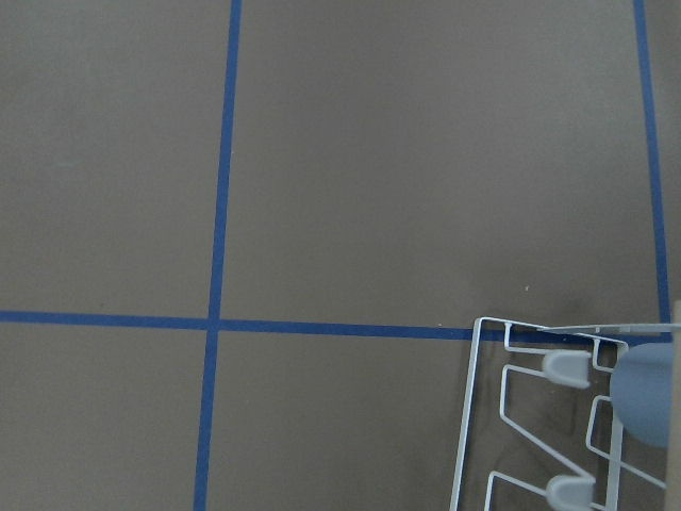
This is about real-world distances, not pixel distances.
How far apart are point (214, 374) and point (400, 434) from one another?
0.168 metres

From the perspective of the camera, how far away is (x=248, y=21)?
18.99 inches

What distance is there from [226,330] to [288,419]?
0.309ft

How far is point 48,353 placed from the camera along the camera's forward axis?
16.82 inches

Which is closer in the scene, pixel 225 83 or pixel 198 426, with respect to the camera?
pixel 198 426

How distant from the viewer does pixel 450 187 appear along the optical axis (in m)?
0.458

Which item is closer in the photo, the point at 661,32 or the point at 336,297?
the point at 336,297

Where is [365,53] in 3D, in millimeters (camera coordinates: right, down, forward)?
(24, -198, 479)

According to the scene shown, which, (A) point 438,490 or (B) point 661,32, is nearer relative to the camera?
(A) point 438,490

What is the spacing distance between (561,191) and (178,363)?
1.246 feet

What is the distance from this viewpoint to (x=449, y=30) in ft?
1.589

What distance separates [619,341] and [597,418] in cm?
7.0

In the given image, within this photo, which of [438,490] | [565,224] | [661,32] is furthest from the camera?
[661,32]

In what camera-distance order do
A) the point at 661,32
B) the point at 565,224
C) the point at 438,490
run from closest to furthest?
the point at 438,490 → the point at 565,224 → the point at 661,32

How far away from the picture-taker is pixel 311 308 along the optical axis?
0.437 meters

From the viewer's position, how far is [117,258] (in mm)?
441

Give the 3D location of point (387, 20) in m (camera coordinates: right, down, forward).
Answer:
(0.046, -0.233, 0.485)

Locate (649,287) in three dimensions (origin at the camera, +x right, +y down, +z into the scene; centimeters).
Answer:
(28.0, 2.8, 44.7)

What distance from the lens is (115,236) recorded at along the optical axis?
0.445 metres

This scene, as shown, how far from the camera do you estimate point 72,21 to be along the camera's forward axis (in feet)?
1.572

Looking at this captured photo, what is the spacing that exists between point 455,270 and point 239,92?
0.863 ft

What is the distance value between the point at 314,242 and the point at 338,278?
4.0 cm

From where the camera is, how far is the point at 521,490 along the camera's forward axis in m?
0.415
